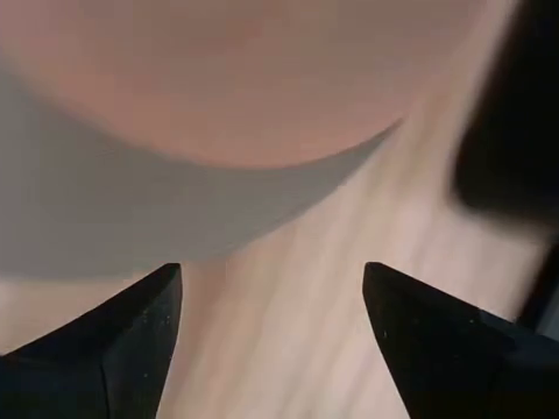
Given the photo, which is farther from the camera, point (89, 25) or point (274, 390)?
point (274, 390)

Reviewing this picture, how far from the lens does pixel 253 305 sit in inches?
8.24

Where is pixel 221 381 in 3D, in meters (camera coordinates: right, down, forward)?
(-0.033, 0.098, 0.213)

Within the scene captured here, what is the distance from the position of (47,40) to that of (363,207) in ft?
0.582

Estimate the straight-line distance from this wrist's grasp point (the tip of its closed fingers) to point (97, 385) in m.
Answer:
0.062

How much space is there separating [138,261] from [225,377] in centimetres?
9.2

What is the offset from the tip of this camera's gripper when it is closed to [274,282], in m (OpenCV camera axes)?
(-0.003, 0.021, 0.103)

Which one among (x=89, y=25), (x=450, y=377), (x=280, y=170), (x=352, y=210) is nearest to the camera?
(x=450, y=377)

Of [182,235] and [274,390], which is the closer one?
[182,235]

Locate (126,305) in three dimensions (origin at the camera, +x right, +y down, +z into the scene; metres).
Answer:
(-0.031, 0.019, 0.073)

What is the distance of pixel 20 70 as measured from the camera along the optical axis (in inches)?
5.00

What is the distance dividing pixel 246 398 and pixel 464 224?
0.609ft

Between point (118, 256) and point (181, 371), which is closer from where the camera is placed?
point (118, 256)

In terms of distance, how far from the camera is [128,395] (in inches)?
2.57

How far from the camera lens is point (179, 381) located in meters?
0.199

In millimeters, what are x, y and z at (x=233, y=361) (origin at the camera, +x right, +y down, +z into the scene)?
(-26, 86, 213)

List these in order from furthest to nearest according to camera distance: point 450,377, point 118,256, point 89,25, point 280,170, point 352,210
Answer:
point 352,210, point 280,170, point 118,256, point 89,25, point 450,377

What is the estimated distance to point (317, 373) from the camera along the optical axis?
249mm

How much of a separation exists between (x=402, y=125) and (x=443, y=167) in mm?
42

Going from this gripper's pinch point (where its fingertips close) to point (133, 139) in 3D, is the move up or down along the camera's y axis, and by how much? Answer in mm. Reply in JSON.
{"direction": "up", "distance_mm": 48}

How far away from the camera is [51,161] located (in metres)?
0.140

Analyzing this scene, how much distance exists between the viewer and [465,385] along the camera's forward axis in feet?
0.231

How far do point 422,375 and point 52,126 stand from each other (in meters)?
0.145

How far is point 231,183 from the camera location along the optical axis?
180 mm

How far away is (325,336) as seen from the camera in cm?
24.3

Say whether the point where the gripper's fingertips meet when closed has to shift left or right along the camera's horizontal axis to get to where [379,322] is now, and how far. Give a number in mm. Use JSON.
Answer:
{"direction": "right", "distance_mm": 26}

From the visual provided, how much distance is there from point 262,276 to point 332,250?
0.046m
